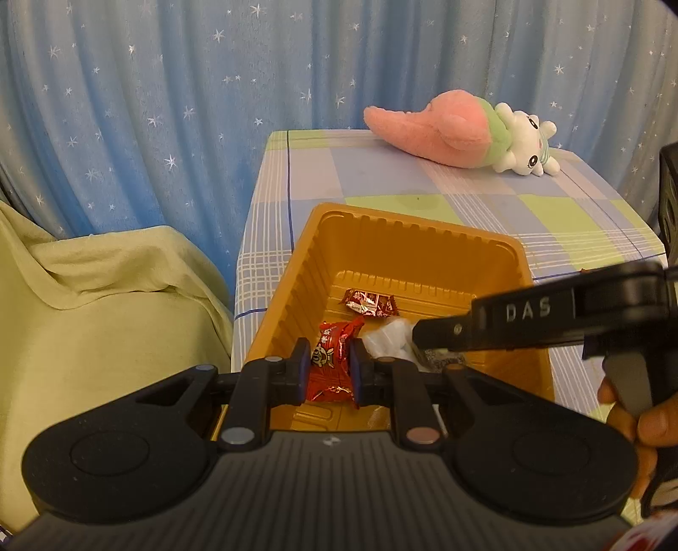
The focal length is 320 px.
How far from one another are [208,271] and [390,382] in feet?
2.516

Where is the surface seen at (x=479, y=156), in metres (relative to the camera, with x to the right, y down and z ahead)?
(0.241, -0.181, 0.447)

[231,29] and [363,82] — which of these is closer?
[231,29]

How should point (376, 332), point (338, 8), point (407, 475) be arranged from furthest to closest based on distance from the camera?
point (338, 8), point (376, 332), point (407, 475)

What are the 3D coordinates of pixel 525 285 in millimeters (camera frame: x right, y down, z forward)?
(171, 15, 239)

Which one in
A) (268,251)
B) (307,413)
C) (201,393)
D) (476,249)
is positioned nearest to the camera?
(201,393)

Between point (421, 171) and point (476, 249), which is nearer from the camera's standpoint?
point (476, 249)

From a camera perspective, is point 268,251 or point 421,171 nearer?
point 268,251

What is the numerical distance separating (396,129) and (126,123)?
24.45 inches

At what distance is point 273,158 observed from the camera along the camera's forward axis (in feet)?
1.695

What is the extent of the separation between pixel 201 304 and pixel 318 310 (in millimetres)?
566

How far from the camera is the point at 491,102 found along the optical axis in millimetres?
612

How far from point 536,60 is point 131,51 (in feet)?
3.088

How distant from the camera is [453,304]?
12.01 inches

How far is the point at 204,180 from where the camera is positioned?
2.390 ft

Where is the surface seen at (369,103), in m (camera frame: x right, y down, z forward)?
(0.089, -0.376, 0.648)

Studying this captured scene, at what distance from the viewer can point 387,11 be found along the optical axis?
1.607 feet

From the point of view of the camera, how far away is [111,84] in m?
0.510

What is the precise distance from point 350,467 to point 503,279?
283 mm

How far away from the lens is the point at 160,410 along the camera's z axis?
0.065 meters

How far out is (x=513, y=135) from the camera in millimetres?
457

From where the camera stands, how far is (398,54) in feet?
1.933

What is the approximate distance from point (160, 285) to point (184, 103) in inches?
17.51
